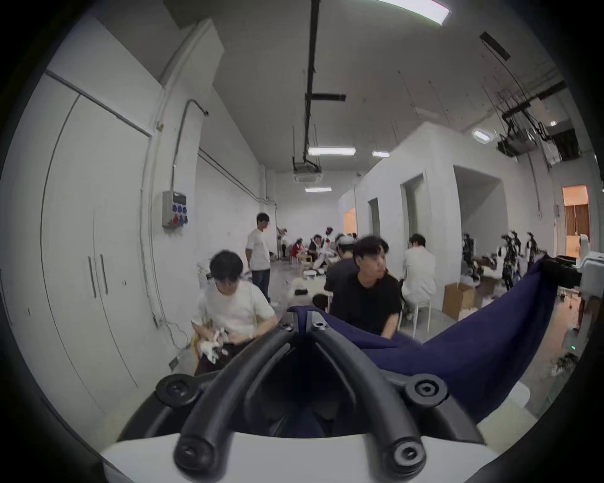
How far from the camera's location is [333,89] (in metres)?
3.772

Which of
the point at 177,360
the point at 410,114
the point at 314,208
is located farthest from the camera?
the point at 314,208

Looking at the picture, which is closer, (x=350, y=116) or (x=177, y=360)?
(x=177, y=360)

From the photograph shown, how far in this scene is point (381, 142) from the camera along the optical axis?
675.0cm

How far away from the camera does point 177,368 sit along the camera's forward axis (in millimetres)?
1232

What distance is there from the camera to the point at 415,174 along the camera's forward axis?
268.2cm

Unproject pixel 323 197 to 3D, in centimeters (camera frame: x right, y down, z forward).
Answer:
(109.2, -229.6, 885.8)

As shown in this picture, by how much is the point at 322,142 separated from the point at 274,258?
6.174 metres

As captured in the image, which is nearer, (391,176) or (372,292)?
(372,292)

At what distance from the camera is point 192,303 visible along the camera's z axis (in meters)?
1.856

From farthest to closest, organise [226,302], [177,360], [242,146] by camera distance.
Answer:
[242,146] → [177,360] → [226,302]

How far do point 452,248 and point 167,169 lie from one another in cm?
385.1

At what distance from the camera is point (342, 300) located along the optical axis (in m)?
1.112

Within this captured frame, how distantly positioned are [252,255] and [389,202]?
3292 mm

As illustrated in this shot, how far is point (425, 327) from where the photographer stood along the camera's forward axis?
6.053 feet

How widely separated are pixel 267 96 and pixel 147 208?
469.8cm

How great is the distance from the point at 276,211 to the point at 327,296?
751.0 cm

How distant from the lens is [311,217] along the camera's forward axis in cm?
892.2

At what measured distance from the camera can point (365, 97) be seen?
156.50 inches

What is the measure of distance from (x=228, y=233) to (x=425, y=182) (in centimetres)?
485.8

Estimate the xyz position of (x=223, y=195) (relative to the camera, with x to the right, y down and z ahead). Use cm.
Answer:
(-217.3, -128.1, 452.9)

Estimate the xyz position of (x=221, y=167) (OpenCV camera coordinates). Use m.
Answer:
(-2.214, -2.069, 4.340)

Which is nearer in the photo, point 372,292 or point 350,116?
point 372,292
